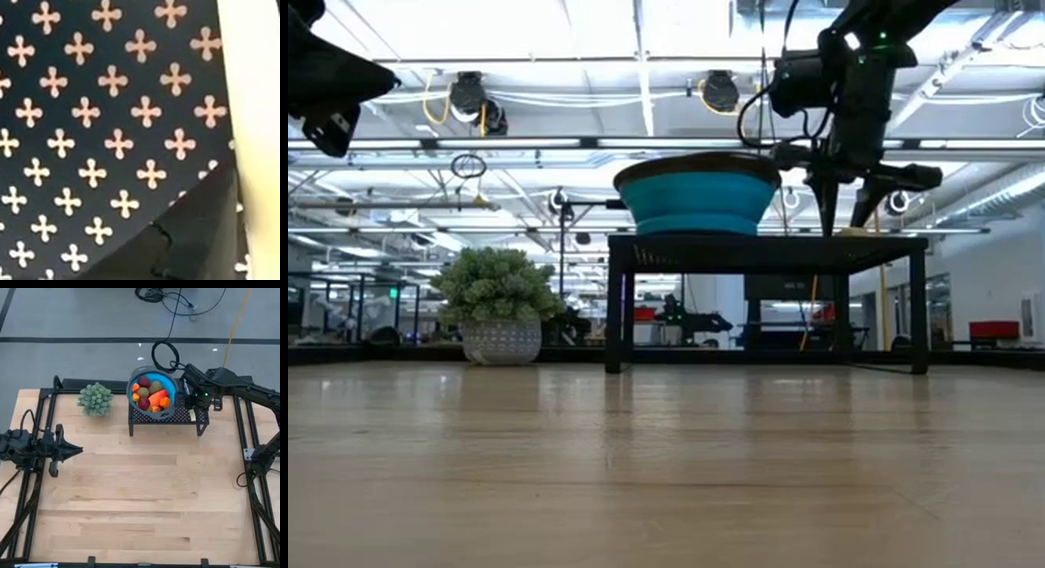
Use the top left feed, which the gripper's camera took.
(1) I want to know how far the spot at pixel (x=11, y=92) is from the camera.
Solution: I'd estimate 0.132m.
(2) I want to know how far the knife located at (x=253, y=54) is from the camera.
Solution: I'd estimate 0.101m.
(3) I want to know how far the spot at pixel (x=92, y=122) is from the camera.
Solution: I'd estimate 0.126m.
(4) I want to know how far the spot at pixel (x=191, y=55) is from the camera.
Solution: I'd estimate 0.111m.
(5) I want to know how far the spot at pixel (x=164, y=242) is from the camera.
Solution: I'd estimate 0.069m.
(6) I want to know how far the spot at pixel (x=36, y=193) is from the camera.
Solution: I'd estimate 0.138m.
